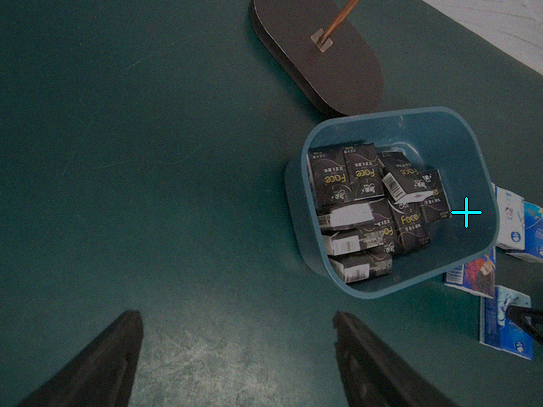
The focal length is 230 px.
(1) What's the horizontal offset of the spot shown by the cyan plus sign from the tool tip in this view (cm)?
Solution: 28.3 cm to the right, roughly.
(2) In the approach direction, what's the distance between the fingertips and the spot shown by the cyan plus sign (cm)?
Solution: Something like 18.3 cm.
